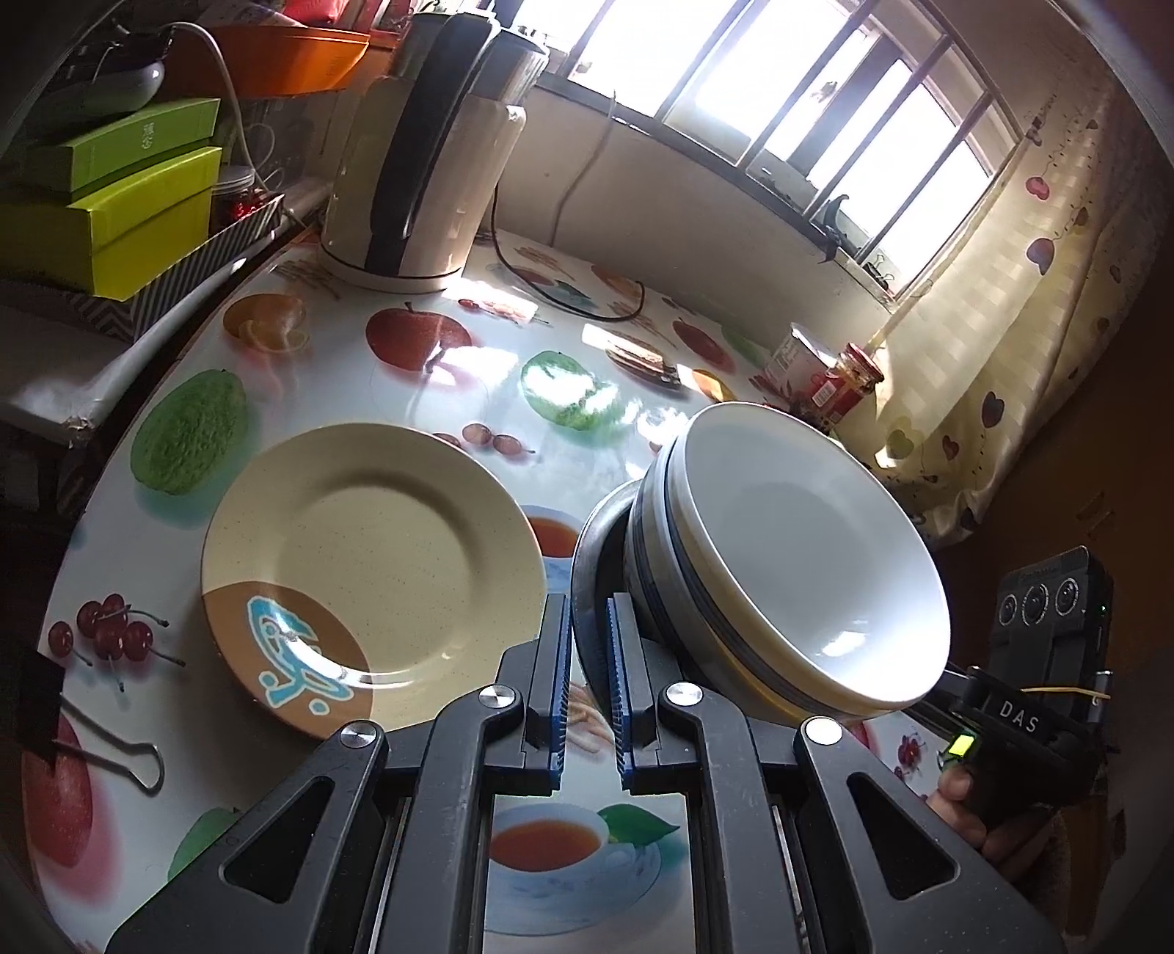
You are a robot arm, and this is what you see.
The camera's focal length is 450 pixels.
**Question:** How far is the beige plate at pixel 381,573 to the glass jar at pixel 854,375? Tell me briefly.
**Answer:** ~20.9 inches

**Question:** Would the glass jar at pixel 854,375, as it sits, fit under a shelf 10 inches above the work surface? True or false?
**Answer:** True.

